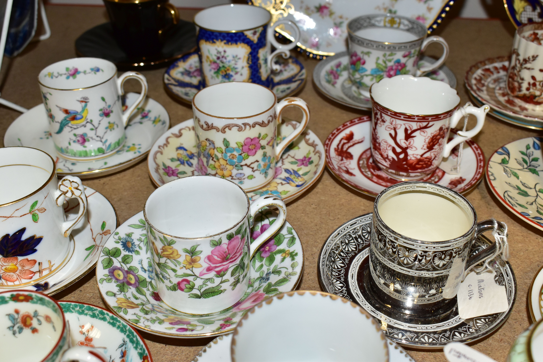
Query: What does the bone china coffee cup at <204, 241> measure across? Round it.
Result: ~6 centimetres
Query: What is the length of the red and white banded saucer at <376, 180> at its widest or tallest, whichever is longer? Round it.
Result: ~12 centimetres
Query: What length does the small floral dish at <145, 298> have? Round it.
Result: ~12 centimetres
Query: Actual length of the silver lustre saucer at <415, 335>, please. Round it.
Result: ~11 centimetres
